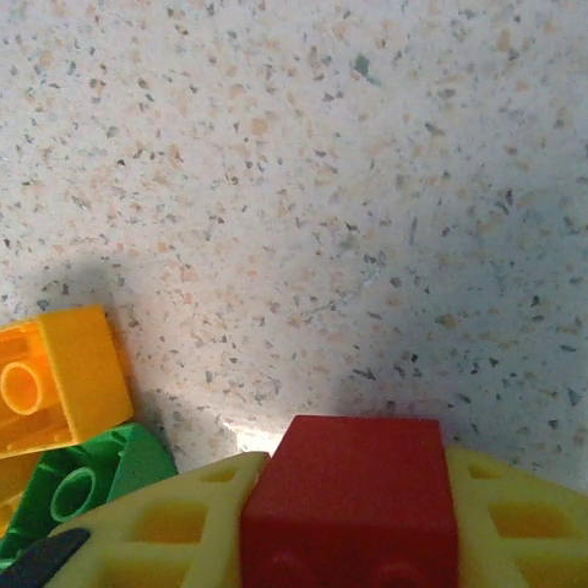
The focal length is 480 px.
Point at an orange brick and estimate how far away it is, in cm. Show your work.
Location: (41, 380)
Opposite edges: (29, 319), (67, 446)
Apparent size = sqrt((67 - 29)^2 + (446 - 319)^2) = 133 px
Real size ≈ 3.1 cm
Distance from the camera = focal length * real size / apparent size = 480 * 3.1 / 133 = 11.2 cm
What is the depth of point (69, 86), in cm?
12.5
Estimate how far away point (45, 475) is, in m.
0.125
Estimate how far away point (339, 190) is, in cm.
10.8
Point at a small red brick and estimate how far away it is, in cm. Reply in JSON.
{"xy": [353, 496], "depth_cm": 7.4}
